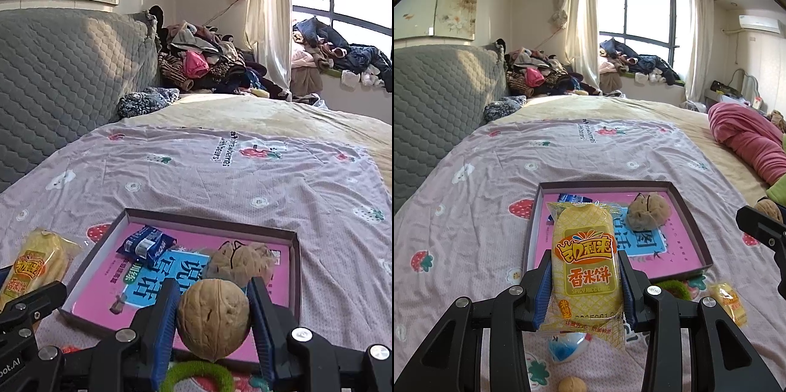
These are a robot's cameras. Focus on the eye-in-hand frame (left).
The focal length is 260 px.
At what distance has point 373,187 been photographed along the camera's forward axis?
0.549 m

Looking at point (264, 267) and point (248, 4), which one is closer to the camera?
point (264, 267)

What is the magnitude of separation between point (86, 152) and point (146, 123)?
1.157 feet

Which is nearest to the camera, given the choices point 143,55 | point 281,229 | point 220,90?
point 281,229

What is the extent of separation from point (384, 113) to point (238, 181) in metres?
2.582

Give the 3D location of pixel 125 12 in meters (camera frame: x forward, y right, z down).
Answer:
(1.485, -0.519, -1.303)

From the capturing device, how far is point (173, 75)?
5.247ft

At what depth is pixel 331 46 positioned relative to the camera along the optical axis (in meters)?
2.175

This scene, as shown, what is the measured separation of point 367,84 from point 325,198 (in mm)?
2427

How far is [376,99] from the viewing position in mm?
2115

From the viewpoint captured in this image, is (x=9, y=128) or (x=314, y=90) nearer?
(x=9, y=128)

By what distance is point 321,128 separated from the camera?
3.318 ft

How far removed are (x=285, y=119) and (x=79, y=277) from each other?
1044 mm

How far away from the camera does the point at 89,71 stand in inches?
39.09

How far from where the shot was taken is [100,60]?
1.061 meters

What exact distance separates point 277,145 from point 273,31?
73.37 inches

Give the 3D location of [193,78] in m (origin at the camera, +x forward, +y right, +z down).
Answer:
(1.625, -0.024, -0.779)

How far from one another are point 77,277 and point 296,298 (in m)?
0.303

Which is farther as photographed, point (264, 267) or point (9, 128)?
point (9, 128)

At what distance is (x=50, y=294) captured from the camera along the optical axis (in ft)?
0.486

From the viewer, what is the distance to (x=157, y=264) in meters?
0.387

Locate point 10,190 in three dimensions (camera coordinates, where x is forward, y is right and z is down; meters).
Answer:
(0.551, -0.474, -0.025)

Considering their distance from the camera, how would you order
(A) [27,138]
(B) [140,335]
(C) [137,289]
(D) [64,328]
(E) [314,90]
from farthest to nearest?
1. (E) [314,90]
2. (A) [27,138]
3. (C) [137,289]
4. (D) [64,328]
5. (B) [140,335]
